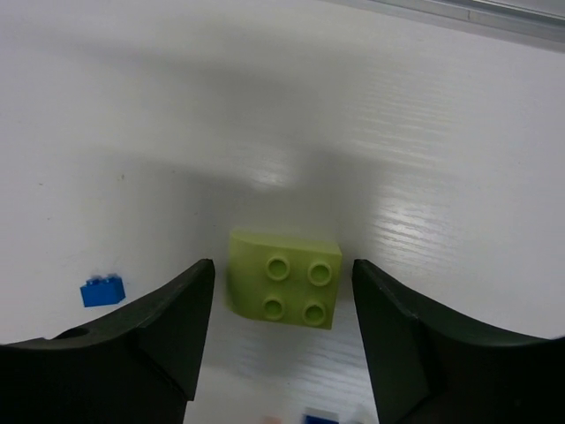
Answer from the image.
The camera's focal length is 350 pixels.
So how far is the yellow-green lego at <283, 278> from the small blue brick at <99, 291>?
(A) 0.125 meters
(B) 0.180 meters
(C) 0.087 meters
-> C
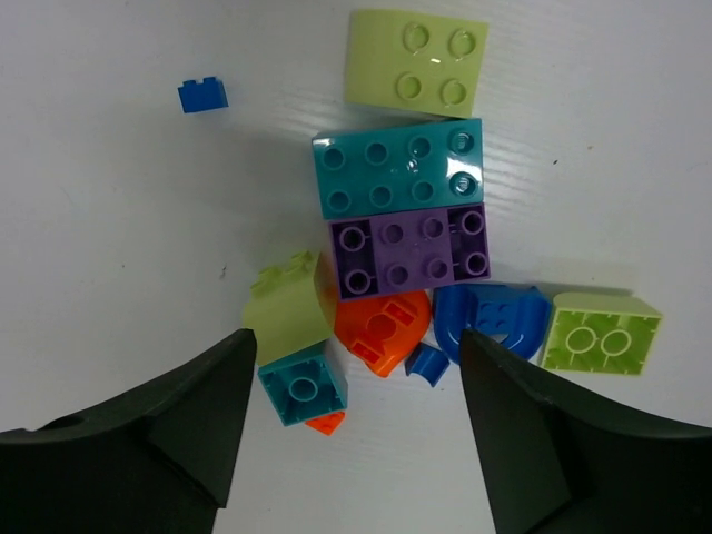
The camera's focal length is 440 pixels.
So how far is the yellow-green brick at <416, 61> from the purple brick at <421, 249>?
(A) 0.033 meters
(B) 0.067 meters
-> B
